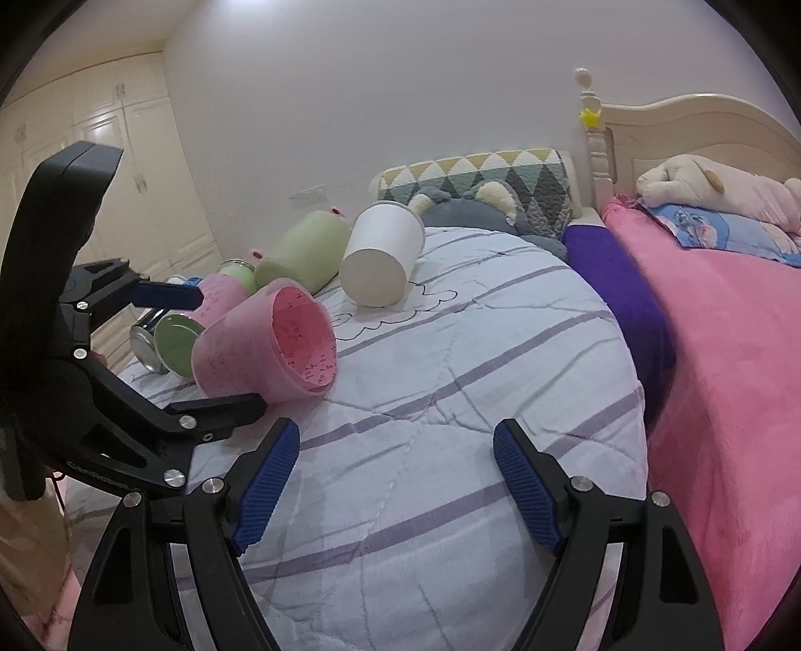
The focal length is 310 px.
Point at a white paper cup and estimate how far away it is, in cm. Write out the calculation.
Pixel: (388, 238)
Edges: (348, 243), (413, 265)
Span in the image = √((413 − 348)² + (265 − 243)²) = 69 px
True span ≈ 5.2 cm
Distance = focal length × true span ÷ span in the image = 310 × 5.2 ÷ 69 = 23.4 cm
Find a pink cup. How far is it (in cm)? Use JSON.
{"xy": [274, 346], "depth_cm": 12.9}
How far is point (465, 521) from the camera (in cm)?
8.7
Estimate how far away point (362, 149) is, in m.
1.112
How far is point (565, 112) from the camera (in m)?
0.707
